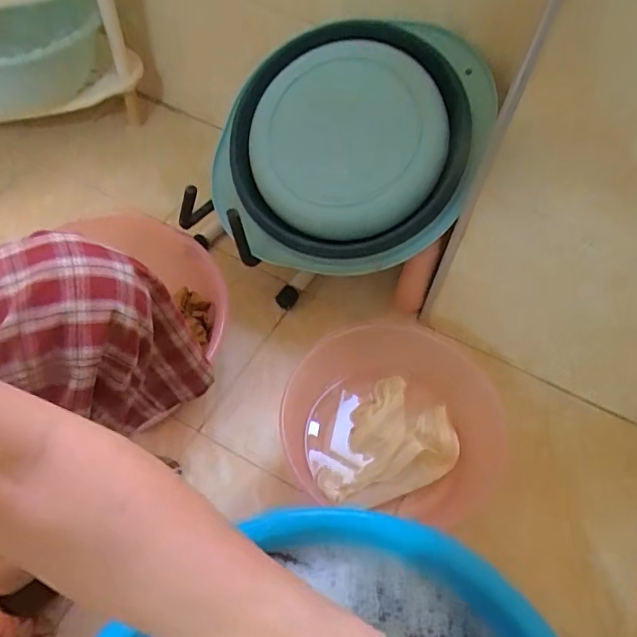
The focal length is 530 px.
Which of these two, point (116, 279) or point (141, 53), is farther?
point (141, 53)

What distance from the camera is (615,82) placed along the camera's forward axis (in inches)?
19.82

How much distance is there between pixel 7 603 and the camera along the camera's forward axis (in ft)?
1.982

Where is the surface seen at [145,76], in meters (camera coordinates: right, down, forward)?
(-0.386, -0.538, 1.174)

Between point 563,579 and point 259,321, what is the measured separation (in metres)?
0.591

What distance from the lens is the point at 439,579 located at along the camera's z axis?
0.541 m

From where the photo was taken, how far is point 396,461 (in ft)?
2.362

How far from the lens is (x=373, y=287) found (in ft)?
2.888

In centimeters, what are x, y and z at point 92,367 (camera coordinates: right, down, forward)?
(-15.6, 3.4, 36.3)

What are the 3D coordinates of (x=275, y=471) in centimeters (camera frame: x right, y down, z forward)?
(-6.0, 21.4, 73.4)

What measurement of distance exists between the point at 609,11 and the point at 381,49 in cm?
32.7

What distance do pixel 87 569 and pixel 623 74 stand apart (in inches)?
23.08

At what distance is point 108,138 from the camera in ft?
3.287

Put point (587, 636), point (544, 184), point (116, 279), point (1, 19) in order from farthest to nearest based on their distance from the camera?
point (1, 19) > point (587, 636) > point (544, 184) > point (116, 279)

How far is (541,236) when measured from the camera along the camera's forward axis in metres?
0.650

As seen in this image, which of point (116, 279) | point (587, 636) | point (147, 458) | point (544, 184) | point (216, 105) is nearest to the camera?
point (147, 458)

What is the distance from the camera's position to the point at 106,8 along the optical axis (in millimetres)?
901

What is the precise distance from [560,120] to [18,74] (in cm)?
83.0

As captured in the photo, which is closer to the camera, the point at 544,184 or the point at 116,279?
the point at 116,279

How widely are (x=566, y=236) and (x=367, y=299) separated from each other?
0.340 meters

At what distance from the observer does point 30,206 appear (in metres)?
1.021

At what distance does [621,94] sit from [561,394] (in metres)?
0.475

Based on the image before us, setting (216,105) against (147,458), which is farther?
(216,105)
